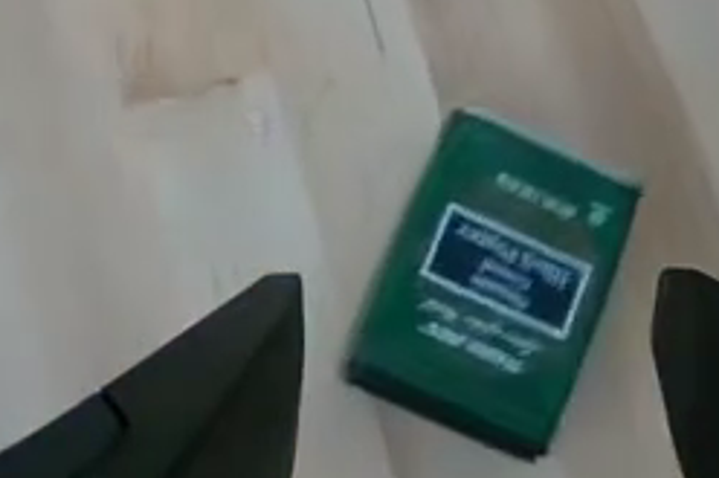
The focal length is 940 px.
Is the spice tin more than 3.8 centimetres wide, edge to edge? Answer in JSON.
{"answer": true}
